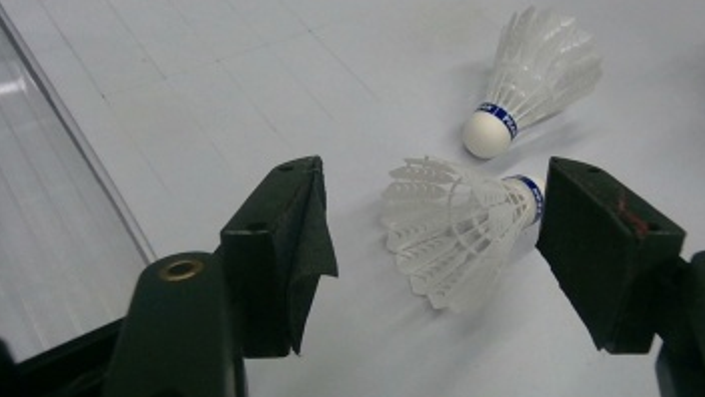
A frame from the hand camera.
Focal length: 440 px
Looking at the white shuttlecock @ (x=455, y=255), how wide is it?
about 57 mm
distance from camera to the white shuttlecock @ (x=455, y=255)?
about 202 mm
